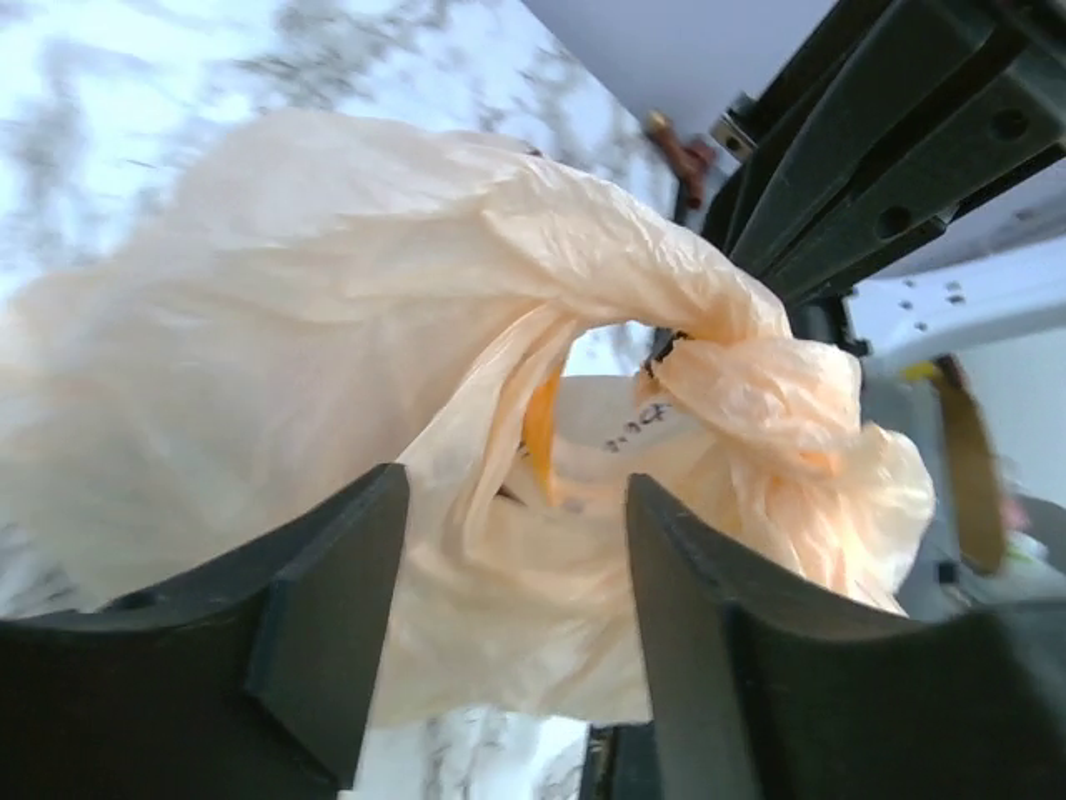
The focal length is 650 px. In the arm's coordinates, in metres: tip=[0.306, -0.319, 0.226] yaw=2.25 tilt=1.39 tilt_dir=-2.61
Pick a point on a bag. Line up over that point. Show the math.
Bag: pixel (353, 295)
Going straight down, the gripper lands at: (428, 525)
Offset right in the picture ≈ -0.036 m
Offset up in the picture ≈ 0.047 m
Picture right, in the arm's axes = (cos(yaw), sin(yaw)) = (cos(2.25), sin(2.25)) = (-0.628, 0.778)
Picture up, in the arm's axes = (-sin(yaw), cos(yaw)) = (-0.778, -0.628)
Move = offset right * picture right + offset up * picture up = -0.036 * (-0.628, 0.778) + 0.047 * (-0.778, -0.628) = (-0.014, -0.058) m
Goal = tip + move = (0.306, -0.319) + (-0.014, -0.058) = (0.292, -0.377) m
Distance to move = sqrt((-0.014)^2 + (-0.058)^2) = 0.060 m
Lined up already (within 0.02 m)? 0.060 >= 0.02, so no
